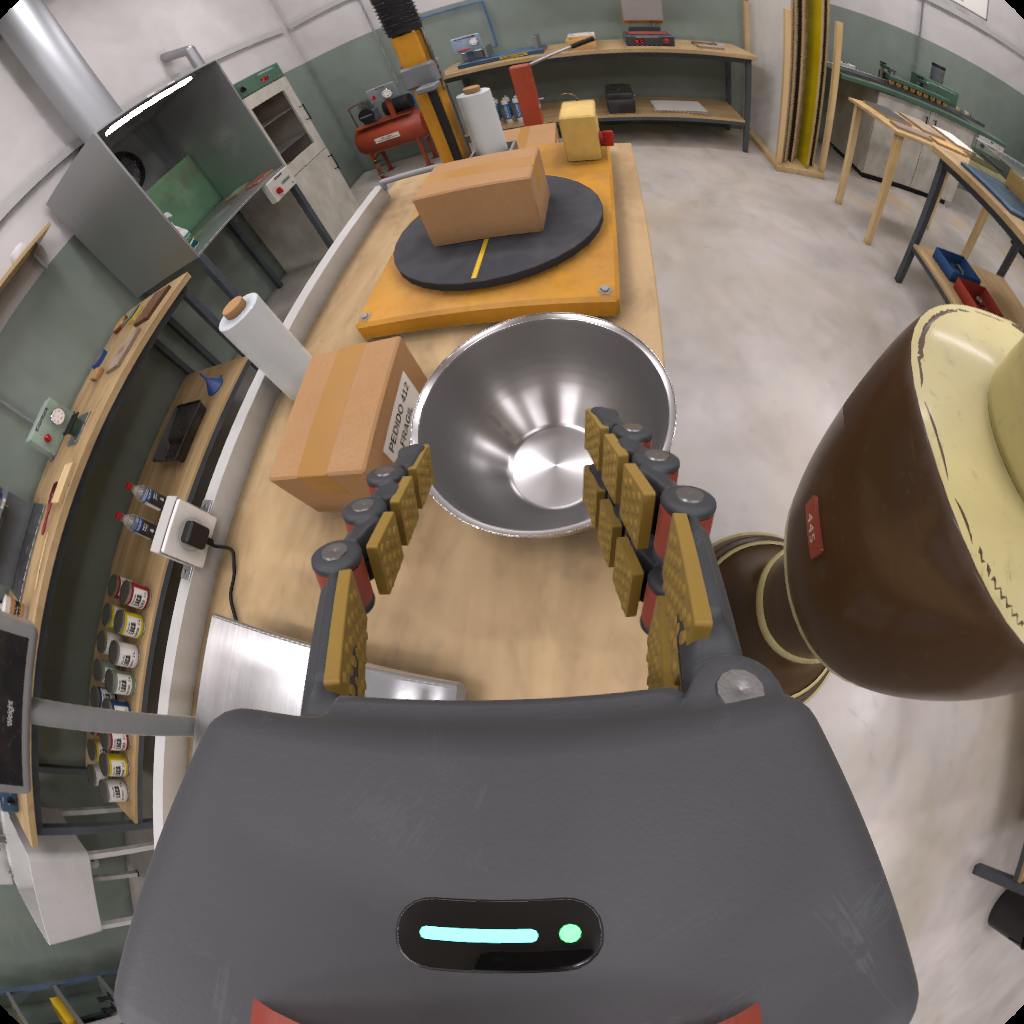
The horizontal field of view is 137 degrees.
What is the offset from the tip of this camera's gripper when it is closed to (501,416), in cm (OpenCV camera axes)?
(-1.1, -10.4, 34.8)

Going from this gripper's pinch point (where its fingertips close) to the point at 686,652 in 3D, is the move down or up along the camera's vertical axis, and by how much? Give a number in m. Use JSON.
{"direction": "down", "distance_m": 0.038}

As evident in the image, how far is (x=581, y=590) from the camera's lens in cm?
44.5

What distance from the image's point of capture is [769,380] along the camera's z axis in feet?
4.60

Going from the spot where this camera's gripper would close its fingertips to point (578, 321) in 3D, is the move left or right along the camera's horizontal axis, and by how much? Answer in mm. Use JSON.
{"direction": "right", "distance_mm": 74}

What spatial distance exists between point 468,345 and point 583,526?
9.80 inches

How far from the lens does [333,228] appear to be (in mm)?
2429

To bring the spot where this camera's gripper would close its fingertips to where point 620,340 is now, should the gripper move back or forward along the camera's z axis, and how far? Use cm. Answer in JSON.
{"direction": "forward", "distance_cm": 24.7}

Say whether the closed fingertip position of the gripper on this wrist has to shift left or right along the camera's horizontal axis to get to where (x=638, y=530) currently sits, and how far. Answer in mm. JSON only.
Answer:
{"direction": "right", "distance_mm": 36}

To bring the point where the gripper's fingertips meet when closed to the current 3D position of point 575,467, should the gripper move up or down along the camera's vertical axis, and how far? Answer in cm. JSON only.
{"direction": "up", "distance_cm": 3.9}

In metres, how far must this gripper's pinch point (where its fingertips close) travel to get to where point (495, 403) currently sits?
0.36

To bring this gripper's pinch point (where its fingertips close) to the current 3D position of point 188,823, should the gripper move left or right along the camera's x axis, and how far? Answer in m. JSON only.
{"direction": "left", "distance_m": 0.037}

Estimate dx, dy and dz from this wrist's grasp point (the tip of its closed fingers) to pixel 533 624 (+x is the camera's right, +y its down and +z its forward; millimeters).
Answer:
(24, 133, 275)

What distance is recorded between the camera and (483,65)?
1.82m

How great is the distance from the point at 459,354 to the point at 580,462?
0.19 meters

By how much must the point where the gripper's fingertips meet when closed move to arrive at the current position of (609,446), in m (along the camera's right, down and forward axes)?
(0.034, -0.008, -0.030)

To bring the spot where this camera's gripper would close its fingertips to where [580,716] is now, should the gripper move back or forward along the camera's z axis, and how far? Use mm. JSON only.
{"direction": "back", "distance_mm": 116}

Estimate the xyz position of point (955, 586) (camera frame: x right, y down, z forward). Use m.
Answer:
(0.290, 0.049, 0.169)

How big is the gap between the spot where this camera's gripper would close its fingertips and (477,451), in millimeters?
340

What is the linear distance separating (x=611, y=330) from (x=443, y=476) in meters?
0.23
